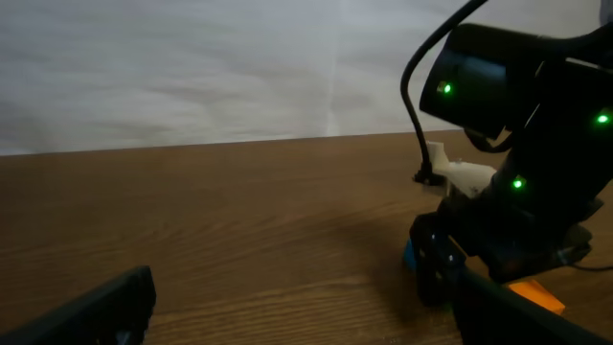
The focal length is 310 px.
Looking at this photo, what's the depth of pixel 198,310? Measure in cm. Leave out the unit.
29.1
Is pixel 585,264 or is pixel 42,292 the farther one from the camera?
pixel 585,264
Looking at this photo, what's the depth of pixel 17,277? Measure in cm. Leave out the unit.
31.2
Can you estimate how far pixel 506,295 is from pixel 17,277? Measure in cm. Leave out the unit.
41.7
